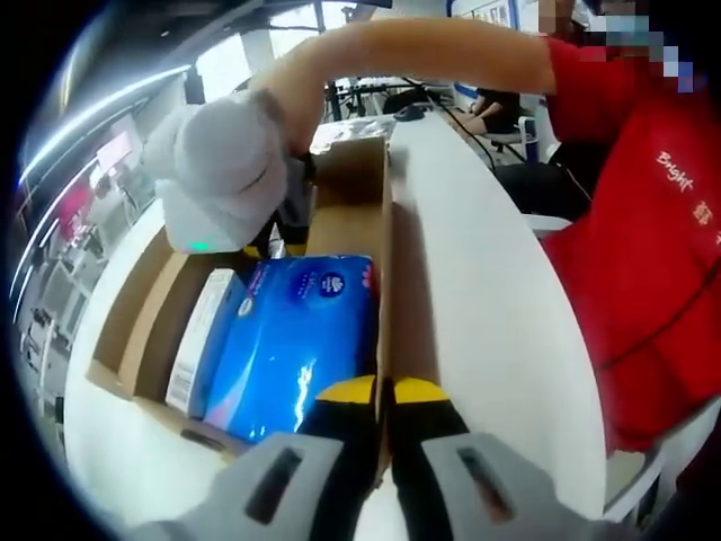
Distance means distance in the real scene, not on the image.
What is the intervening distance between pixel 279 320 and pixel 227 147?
10.6 centimetres

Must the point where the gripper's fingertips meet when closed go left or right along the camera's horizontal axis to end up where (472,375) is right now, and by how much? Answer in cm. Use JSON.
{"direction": "right", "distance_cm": 7.7}

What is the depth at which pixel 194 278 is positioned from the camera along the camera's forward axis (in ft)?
0.493

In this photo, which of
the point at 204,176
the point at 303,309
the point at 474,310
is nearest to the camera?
the point at 204,176

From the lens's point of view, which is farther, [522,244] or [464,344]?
[522,244]

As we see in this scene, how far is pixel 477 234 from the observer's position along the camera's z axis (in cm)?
25.1

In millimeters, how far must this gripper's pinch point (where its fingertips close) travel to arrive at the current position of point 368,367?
4

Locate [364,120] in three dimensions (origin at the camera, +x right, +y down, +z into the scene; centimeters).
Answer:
(-3.3, -48.7, 63.4)

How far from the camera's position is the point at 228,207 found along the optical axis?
0.078 m

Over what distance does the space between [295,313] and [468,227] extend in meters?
0.214

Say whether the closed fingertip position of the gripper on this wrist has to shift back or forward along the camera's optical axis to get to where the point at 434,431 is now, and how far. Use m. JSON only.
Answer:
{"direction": "back", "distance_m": 0.059}

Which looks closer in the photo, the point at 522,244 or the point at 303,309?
the point at 303,309

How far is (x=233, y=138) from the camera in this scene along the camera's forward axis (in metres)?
0.063

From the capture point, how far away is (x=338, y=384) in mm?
104

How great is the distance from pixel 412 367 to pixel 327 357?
0.079 metres

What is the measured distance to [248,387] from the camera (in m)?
0.114

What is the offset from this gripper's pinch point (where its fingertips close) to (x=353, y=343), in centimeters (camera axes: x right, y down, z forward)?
(-1.0, -1.2, 0.5)

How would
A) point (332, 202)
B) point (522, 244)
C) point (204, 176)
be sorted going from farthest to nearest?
point (332, 202) → point (522, 244) → point (204, 176)

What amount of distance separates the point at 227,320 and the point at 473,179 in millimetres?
365

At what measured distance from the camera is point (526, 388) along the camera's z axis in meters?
0.142

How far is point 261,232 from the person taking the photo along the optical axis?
21.5 centimetres

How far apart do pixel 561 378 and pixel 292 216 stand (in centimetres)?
26.1

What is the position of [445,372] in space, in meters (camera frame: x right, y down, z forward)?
(0.054, 0.074, 0.165)

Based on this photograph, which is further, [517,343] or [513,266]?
[513,266]

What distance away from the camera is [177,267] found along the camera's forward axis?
0.456 ft

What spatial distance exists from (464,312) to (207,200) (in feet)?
0.648

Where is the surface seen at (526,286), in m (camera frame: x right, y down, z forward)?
(0.148, 0.011, 0.199)
